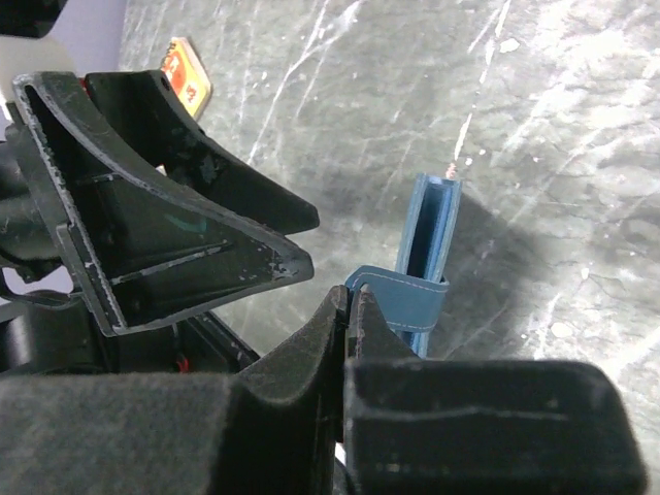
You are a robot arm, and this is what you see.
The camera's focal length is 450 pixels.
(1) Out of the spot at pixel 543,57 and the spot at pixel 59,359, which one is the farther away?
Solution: the spot at pixel 59,359
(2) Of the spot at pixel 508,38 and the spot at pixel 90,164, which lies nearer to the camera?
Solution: the spot at pixel 90,164
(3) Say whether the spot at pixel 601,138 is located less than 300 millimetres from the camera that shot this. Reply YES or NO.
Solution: YES
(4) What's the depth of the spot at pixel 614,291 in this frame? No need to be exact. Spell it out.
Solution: one hundred eighty-two millimetres
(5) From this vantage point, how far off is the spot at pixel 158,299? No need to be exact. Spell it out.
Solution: one hundred ninety-eight millimetres
